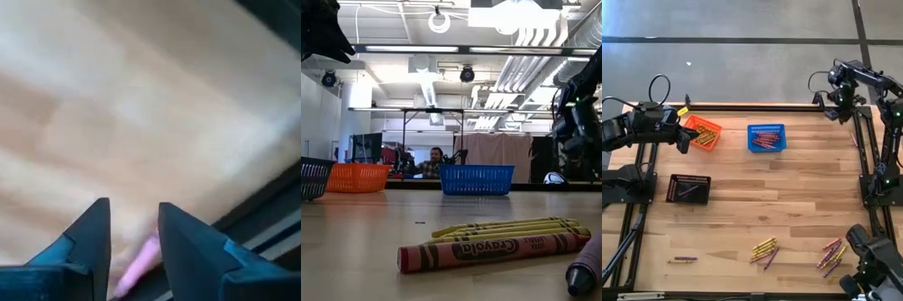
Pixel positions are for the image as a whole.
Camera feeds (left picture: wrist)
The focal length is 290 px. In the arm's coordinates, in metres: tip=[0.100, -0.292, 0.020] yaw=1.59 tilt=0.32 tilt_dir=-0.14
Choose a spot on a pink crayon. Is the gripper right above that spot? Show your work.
Pink crayon: at (131, 265)
Spot straight below the gripper: (141, 164)
Gap right in the image ≈ -0.002 m
Gap up in the image ≈ -0.082 m
Image right, in the arm's axes = (cos(yaw), sin(yaw)) = (cos(1.59), sin(1.59)) = (-0.019, 1.000)
Image up, in the arm's axes = (-sin(yaw), cos(yaw)) = (-1.000, -0.019)
Move = gap right · image right + gap up · image up = -0.002 · (-0.019, 1.000) + (-0.082) · (-1.000, -0.019) = (0.082, 0.000) m
Goal = tip + move = (0.100, -0.292) + (0.082, 0.000) = (0.182, -0.292) m
Length of the move = √(0.082² + 0.000²) = 0.082 m
Lined up (within 0.02 m)? 0.082 ≥ 0.02, so no
